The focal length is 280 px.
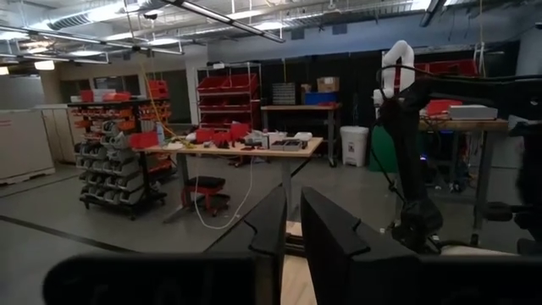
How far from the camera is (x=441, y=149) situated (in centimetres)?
327.6

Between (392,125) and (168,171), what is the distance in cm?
370.8

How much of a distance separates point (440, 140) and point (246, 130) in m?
2.305

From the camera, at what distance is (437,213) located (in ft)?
2.020

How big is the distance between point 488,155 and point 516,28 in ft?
13.134

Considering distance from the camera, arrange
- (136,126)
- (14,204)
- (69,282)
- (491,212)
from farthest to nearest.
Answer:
(14,204)
(136,126)
(491,212)
(69,282)

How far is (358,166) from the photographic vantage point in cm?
462.0

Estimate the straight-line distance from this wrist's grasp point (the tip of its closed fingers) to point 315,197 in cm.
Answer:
1.7

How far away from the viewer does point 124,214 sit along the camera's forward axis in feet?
10.600

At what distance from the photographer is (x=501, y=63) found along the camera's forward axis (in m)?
4.569

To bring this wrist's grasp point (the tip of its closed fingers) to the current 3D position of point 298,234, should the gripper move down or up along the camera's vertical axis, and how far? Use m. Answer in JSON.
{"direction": "down", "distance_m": 0.231}

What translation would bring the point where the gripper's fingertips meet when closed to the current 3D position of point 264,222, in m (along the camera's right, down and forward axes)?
(-0.012, -0.001, -0.035)

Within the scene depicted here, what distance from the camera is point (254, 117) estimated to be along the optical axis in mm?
5241

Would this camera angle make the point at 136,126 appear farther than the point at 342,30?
No

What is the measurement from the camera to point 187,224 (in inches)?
115.86

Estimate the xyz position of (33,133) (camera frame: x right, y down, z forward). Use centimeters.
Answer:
(-421.6, -37.8, 477.4)

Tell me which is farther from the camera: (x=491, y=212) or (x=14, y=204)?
(x=14, y=204)

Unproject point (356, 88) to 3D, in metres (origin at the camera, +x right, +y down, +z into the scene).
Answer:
(1.454, -1.159, 4.778)

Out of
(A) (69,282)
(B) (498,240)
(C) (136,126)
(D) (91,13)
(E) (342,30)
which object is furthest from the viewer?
(E) (342,30)

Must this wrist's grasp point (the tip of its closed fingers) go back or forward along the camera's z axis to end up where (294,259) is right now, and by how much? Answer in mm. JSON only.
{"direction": "forward", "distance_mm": 617}

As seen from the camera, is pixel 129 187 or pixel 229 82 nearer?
pixel 129 187

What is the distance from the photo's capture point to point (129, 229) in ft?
9.496

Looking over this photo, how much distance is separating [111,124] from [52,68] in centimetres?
400.9

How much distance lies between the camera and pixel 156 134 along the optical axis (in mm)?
2950

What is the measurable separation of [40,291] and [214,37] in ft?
16.768

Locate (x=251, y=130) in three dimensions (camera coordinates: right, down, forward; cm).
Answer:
(-26.0, -29.7, 328.7)

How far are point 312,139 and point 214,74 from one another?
3.534m
